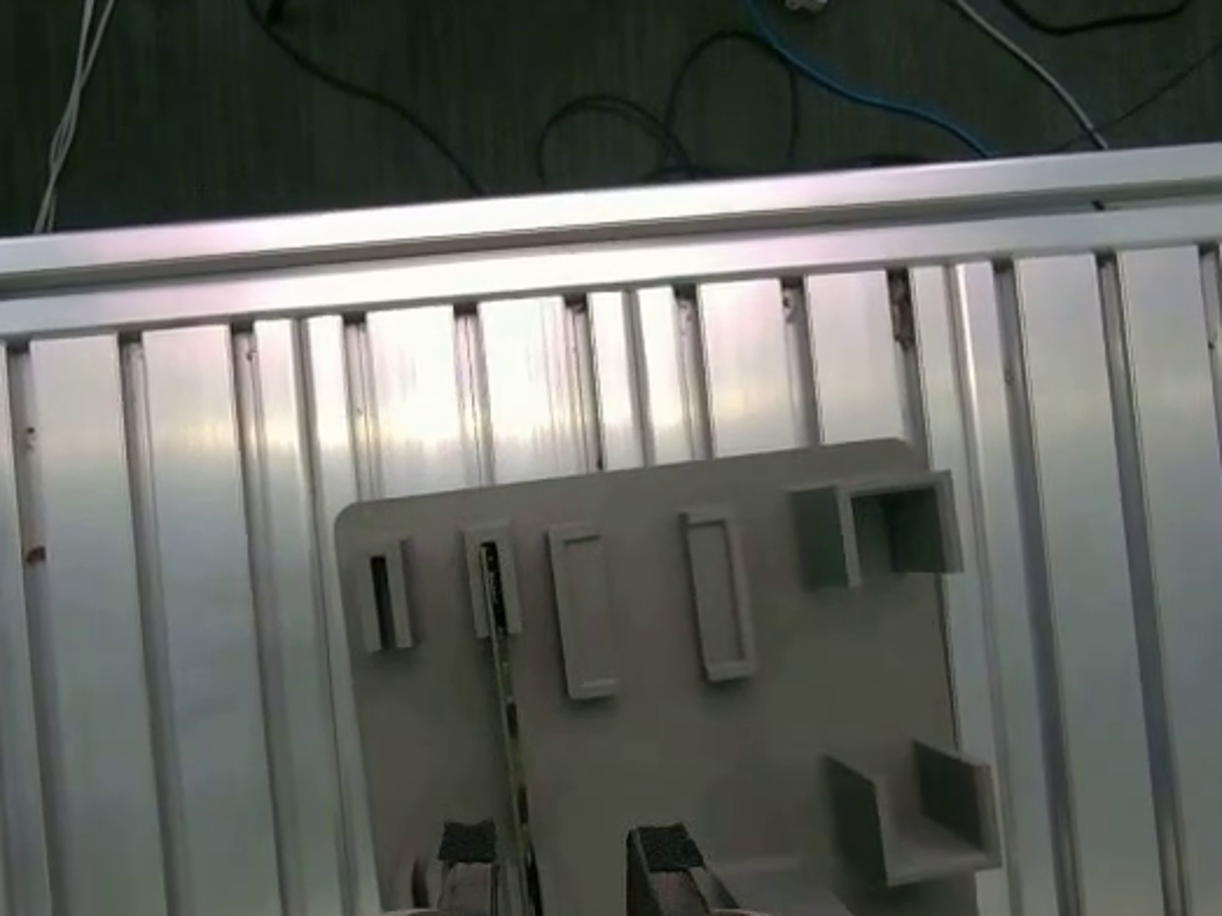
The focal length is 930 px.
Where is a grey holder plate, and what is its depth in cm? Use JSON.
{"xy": [704, 678], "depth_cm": 32.2}
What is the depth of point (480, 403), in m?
0.34
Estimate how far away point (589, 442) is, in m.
0.33
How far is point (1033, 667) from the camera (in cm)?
33.6
